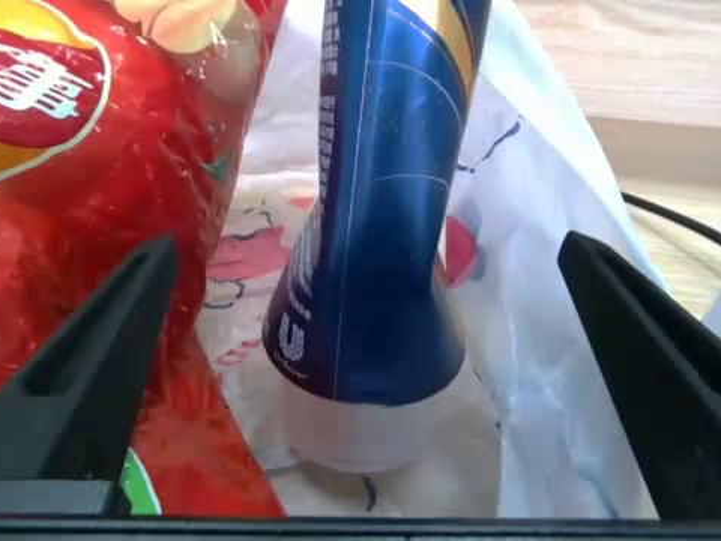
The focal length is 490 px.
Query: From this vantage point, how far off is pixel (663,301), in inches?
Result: 3.8 in
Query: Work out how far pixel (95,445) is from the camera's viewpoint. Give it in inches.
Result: 2.9 in
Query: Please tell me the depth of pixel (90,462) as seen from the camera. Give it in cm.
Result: 7.2 cm
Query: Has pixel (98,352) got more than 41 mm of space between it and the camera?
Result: Yes
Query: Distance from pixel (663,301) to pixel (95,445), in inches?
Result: 4.1 in
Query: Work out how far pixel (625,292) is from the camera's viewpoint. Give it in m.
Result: 0.098 m
